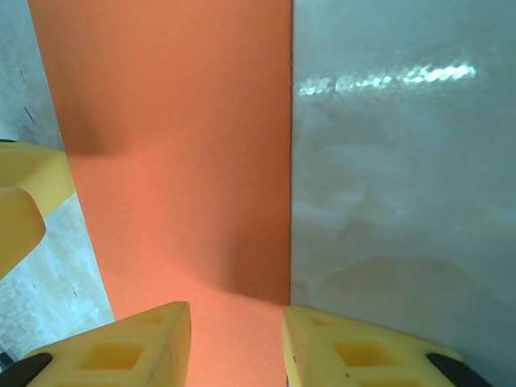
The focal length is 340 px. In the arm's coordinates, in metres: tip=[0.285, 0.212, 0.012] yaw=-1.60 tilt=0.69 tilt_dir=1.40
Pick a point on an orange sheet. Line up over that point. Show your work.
Orange sheet: at (167, 68)
Where the gripper would land: (252, 307)
Error right in the image: about -0.027 m
Error up in the image: about 0.064 m
Image right, in the arm's axes = (cos(yaw), sin(yaw)) = (cos(-1.60), sin(-1.60)) = (-0.029, -1.000)
Image up, in the arm's axes = (-sin(yaw), cos(yaw)) = (1.000, -0.029)
Move = error right * image right + error up * image up = -0.027 * (-0.029, -1.000) + 0.064 * (1.000, -0.029) = (0.065, 0.025) m
New position = tip + move = (0.285, 0.212) + (0.065, 0.025) = (0.350, 0.237) m
Length of the move = sqrt(0.065^2 + 0.025^2) = 0.070 m
Lined up to begin with (within 0.02 m)? 0.070 >= 0.02, so no
